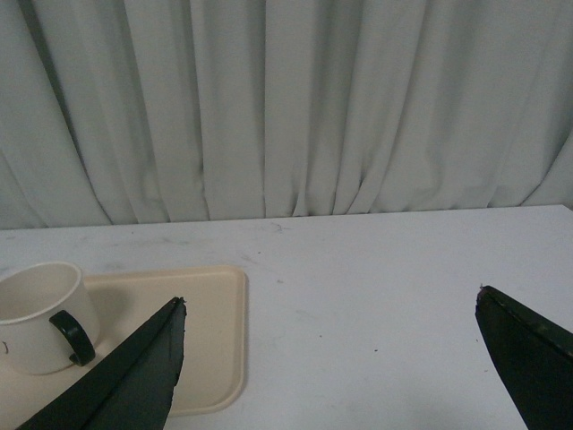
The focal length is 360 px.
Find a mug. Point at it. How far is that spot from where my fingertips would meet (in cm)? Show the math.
Where the fingertips would meet: pixel (315, 299), depth ≈ 10.0 cm
Mug: pixel (40, 314), depth ≈ 33.7 cm
Forward = object depth − fingertip depth = 33.7 − 10.0 = 23.7 cm
Right of the fingertips ≈ -24.3 cm
Down from the fingertips ≈ 6.9 cm
Straight-line distance = √(forward² + right² + down²) = √(23.7² + (-24.3)² + 6.9²) = 34.6 cm
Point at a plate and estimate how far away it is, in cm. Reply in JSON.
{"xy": [209, 331], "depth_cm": 42.5}
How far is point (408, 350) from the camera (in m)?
0.40
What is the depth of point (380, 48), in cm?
47.3
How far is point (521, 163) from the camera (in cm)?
60.5
